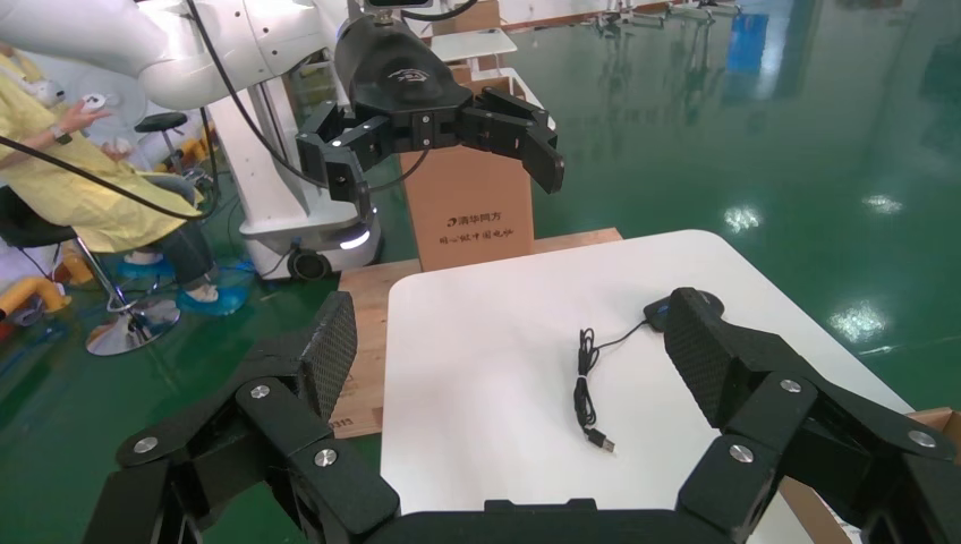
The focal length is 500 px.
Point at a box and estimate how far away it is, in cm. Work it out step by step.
Location: (468, 186)
Edge pixels: (410, 213), (530, 194)
Apparent size = sqrt((530 - 410)^2 + (213 - 194)^2) = 121 px
True size: about 31.8 cm
Depth = focal length * true size / apparent size = 500 * 31.8 / 121 = 131.4 cm
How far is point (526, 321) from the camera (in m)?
0.628
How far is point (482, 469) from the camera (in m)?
0.474
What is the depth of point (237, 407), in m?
0.100
